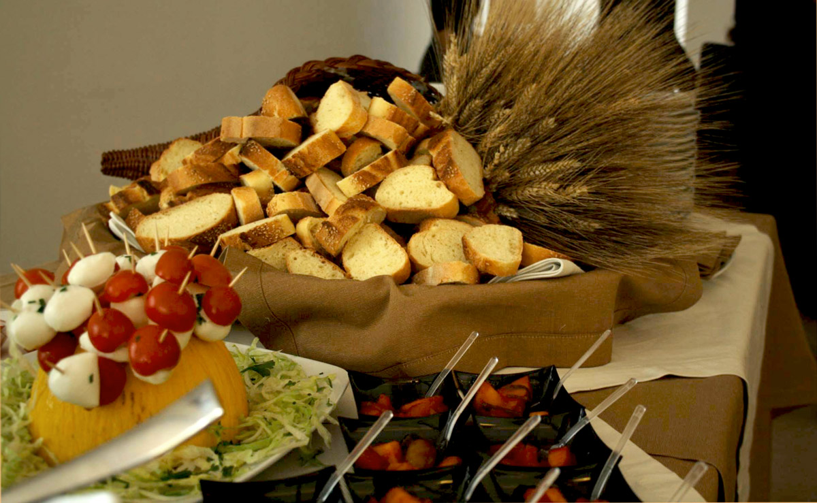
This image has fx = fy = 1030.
(1) camera to the wicker basket seen at column 299, row 84 distance pls
Measure in inches.
Solution: Roughly 47.1 inches
(2) Guess how far point column 277, row 134 is from the lens. Measure in inches.
Solution: Roughly 42.2 inches
(3) How far does the cherry tomato seen at column 152, row 350 lie from the point of view of this shot (inches)?
Solution: Roughly 25.2 inches
